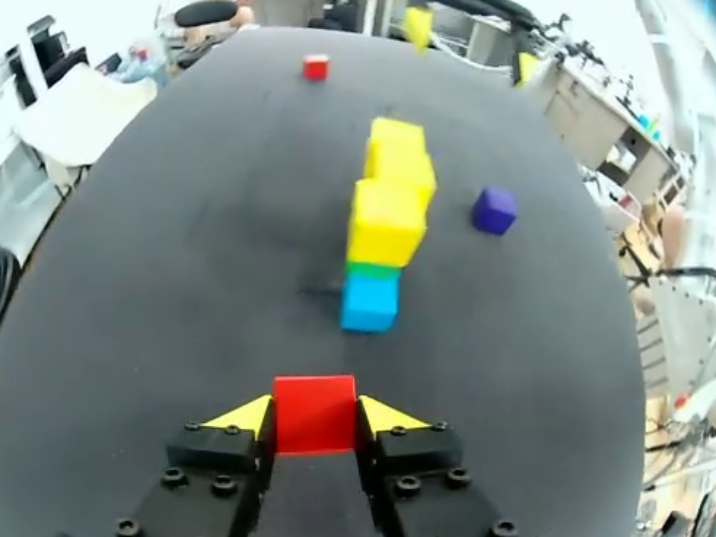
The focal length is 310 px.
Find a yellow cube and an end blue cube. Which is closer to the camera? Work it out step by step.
Yellow cube: pixel (390, 219), depth ≈ 13.5 cm
End blue cube: pixel (369, 298), depth ≈ 18.2 cm
Depths: 13.5 < 18.2
Closer to the camera: yellow cube
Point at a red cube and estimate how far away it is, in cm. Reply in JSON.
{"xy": [315, 64], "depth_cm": 36.2}
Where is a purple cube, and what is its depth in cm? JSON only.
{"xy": [496, 205], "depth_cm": 23.2}
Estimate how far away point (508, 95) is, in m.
0.439
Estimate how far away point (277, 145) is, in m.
0.296
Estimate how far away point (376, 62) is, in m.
0.439
